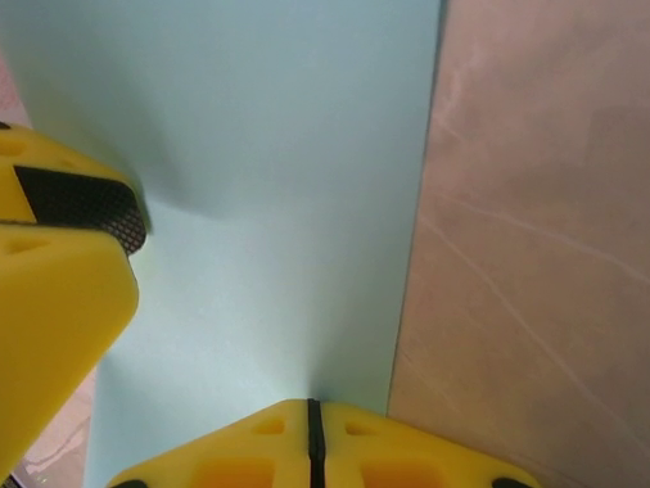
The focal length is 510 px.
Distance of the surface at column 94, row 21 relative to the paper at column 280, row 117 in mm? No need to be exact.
45 mm
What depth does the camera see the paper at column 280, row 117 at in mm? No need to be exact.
69 mm
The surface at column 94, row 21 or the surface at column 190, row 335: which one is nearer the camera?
the surface at column 94, row 21
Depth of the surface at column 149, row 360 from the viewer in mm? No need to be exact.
135 mm
